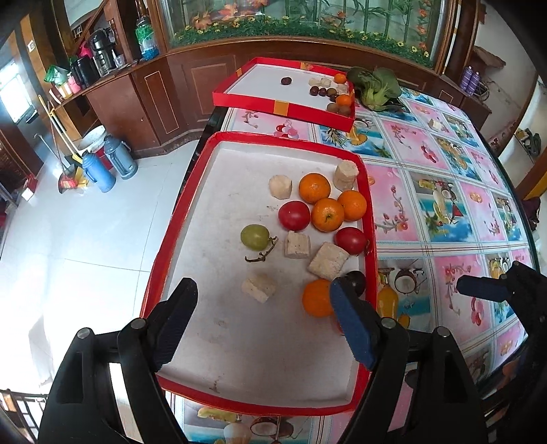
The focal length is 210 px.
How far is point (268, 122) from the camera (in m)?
0.333
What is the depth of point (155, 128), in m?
1.225
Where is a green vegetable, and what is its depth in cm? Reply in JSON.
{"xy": [378, 85], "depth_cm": 31.7}
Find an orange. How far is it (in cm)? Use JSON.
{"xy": [314, 187], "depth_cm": 21.9}
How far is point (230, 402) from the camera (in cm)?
12.8
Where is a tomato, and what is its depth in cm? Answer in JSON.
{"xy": [293, 214], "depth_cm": 20.7}
